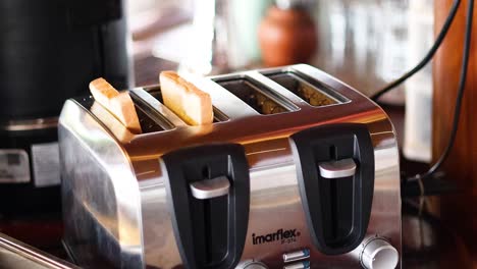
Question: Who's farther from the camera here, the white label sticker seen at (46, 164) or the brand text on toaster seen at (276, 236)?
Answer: Farther: the white label sticker

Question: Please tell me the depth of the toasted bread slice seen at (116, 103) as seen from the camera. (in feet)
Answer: Roughly 4.2 ft.

